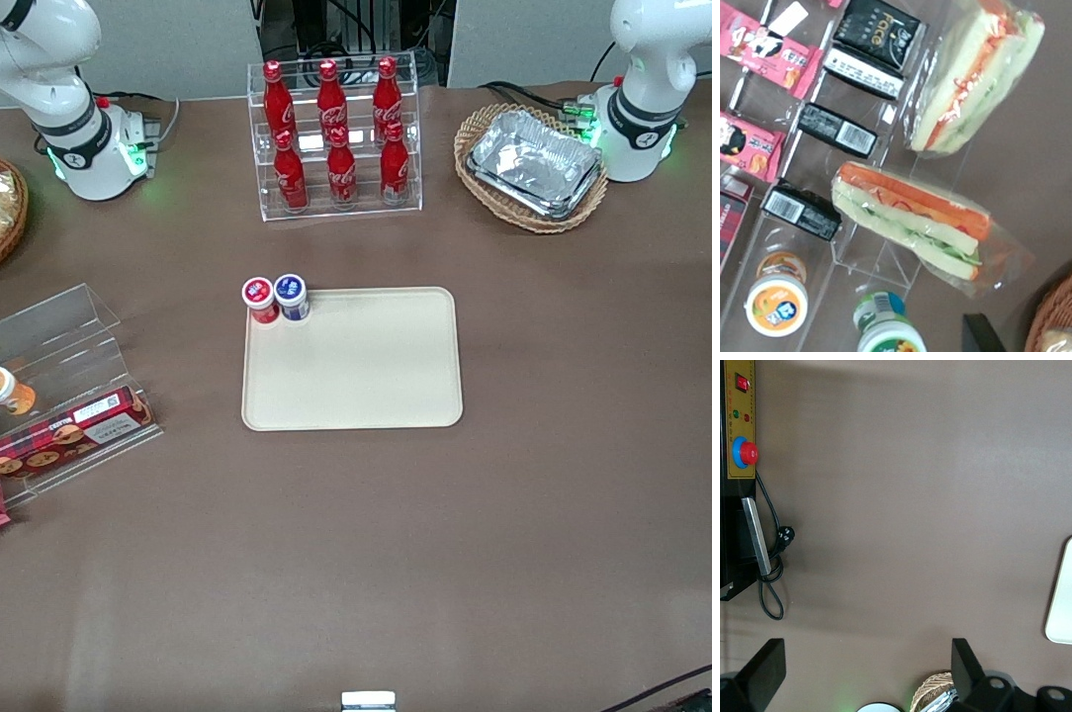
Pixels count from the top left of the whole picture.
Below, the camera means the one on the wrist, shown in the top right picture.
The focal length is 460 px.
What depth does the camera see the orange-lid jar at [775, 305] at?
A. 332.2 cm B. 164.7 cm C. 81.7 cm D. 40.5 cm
D
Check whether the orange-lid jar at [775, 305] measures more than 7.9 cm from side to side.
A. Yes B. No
B
